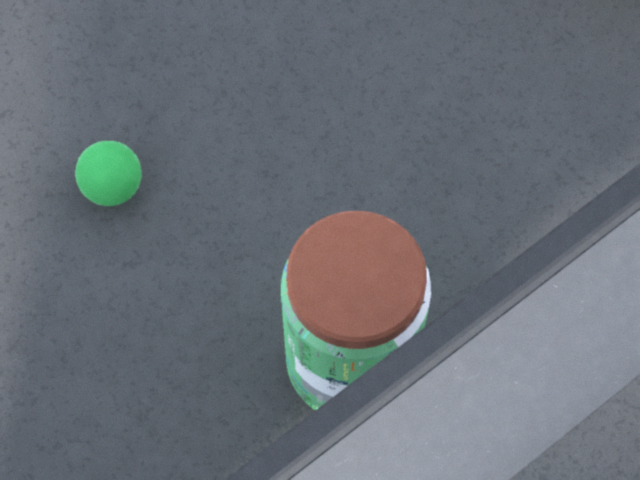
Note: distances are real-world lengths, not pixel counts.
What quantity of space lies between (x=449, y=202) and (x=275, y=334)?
0.450 feet

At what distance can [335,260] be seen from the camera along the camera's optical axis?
742 mm

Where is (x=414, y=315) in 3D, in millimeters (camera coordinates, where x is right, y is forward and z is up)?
(47, 735, -38)

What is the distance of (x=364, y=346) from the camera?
73.5cm

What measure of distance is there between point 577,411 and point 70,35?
17.94 inches

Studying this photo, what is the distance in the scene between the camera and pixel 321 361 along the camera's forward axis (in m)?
0.760

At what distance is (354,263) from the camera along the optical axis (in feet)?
2.433

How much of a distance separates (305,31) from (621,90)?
207mm

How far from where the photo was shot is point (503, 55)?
3.112 ft

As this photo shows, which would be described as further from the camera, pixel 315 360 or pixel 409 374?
pixel 315 360

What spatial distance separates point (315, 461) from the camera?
14.74 inches

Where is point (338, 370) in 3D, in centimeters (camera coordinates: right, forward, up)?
(1.0, 76.4, -6.8)

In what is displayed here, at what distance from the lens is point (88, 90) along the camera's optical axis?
3.083ft

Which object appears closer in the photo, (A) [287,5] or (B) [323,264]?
(B) [323,264]

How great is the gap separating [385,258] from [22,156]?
29.0 centimetres

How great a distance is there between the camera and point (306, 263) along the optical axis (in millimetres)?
742
